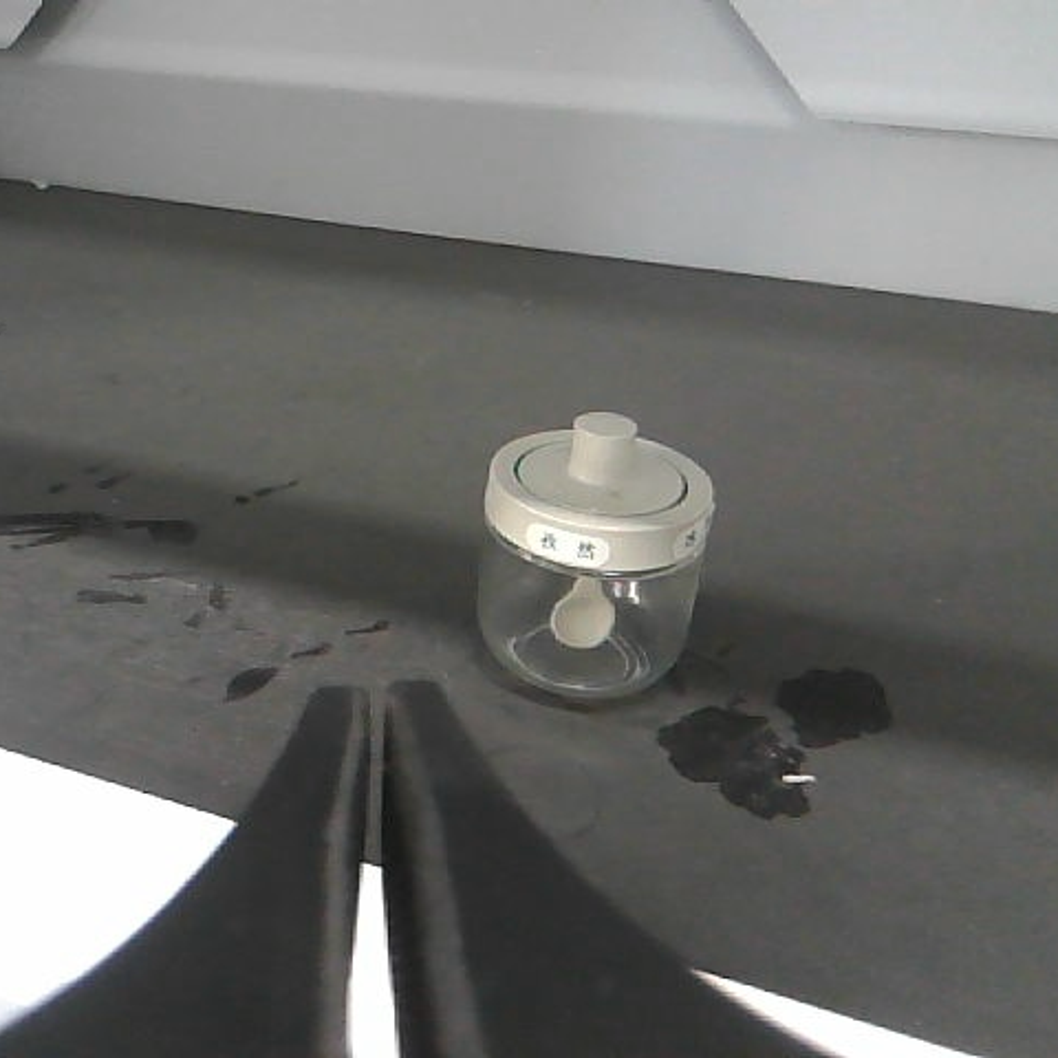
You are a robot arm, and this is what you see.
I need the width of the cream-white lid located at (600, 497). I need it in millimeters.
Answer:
It measures about 78 mm.
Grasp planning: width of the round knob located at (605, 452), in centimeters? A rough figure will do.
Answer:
About 2 cm, judging by the image.
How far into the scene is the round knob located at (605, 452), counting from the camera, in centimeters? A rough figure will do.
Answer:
Looks like 38 cm.
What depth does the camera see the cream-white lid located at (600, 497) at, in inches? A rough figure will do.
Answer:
About 15 in.
